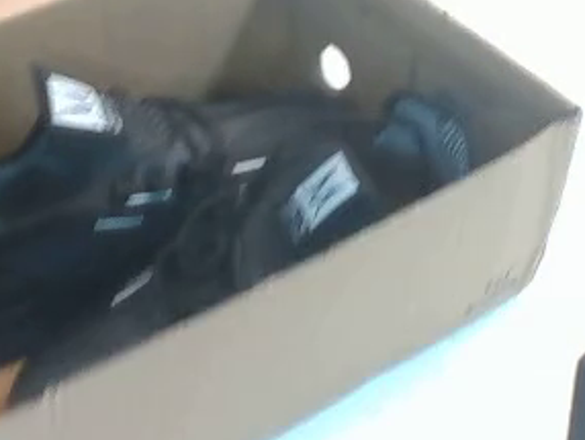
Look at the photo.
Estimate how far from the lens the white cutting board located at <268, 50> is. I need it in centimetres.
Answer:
not in this picture
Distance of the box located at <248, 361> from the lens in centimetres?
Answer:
about 50.7cm
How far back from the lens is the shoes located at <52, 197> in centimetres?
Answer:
about 57.2cm
